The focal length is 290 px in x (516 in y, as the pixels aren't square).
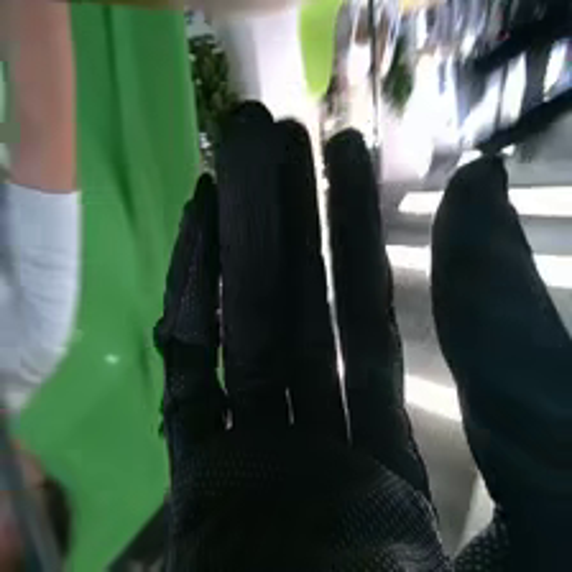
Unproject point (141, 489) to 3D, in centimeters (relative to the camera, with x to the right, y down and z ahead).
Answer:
(-68.5, 53.7, 133.4)

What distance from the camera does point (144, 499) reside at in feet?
4.430

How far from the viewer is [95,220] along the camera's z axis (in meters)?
1.054

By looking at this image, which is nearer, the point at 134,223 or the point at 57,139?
the point at 57,139

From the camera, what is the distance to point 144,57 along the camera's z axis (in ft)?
3.494

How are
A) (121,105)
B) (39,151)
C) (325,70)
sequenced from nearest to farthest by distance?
(39,151) < (121,105) < (325,70)

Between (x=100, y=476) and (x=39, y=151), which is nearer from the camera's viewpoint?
(x=39, y=151)

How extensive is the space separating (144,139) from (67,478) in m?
0.828

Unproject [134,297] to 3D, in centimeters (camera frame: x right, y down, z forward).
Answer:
(-63.5, 3.1, 117.9)

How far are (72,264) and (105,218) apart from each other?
0.579 m

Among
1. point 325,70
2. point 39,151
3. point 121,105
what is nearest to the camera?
point 39,151

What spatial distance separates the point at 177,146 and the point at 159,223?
0.193m

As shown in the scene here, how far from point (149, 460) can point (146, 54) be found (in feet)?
3.240

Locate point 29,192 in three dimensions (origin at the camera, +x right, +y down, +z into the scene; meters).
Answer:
(-0.450, -0.089, 0.496)

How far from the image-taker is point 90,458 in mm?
1187

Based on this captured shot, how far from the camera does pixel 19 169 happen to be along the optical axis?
1.599 feet

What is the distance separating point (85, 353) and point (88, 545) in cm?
51.8

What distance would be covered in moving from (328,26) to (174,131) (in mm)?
865

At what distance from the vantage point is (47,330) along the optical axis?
552mm

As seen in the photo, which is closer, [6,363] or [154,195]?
[6,363]

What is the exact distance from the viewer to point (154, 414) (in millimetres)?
1313

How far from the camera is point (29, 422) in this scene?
3.410 feet

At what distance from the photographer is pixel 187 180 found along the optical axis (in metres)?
1.236
